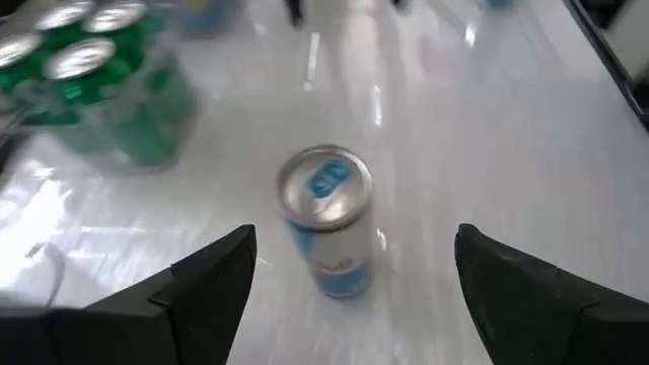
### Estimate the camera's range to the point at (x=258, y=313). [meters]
roughly 0.276 m

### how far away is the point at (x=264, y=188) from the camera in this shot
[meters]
roughly 0.348 m

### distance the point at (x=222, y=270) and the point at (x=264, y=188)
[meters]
roughly 0.273 m

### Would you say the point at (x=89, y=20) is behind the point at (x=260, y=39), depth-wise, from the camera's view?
no

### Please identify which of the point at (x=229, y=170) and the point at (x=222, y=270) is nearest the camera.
the point at (x=222, y=270)

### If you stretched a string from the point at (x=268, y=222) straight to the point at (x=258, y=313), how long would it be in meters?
roughly 0.086 m

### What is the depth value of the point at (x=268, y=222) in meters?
roughly 0.324 m

